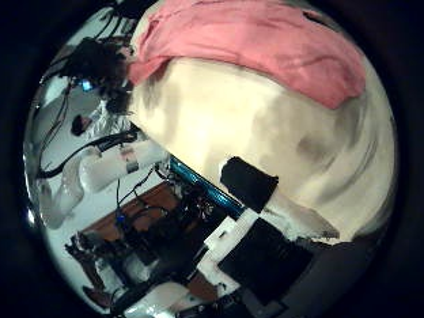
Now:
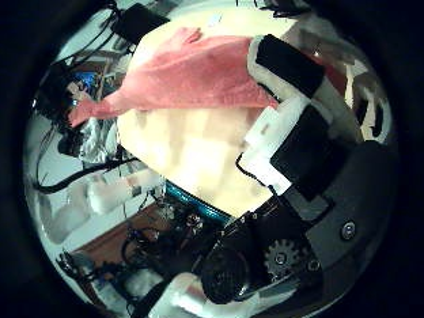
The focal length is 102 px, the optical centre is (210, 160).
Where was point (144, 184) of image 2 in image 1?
[142, 158]
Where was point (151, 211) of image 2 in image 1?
[165, 188]
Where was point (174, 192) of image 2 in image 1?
[180, 169]
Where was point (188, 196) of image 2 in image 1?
[195, 175]
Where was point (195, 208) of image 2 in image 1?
[204, 190]
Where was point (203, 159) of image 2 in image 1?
[213, 118]
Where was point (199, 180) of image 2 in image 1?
[206, 152]
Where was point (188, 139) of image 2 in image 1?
[191, 89]
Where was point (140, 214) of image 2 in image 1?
[154, 190]
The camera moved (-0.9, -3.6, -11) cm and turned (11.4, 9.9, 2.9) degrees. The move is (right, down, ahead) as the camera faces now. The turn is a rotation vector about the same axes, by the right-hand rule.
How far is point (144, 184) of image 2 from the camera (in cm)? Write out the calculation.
In image 1: (142, 158)
Lens distortion: too large to triangulate
Estimated depth ≈ 36.7 cm
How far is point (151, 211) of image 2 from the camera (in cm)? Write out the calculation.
In image 1: (165, 188)
Lens distortion: too large to triangulate
Estimated depth ≈ 137.9 cm
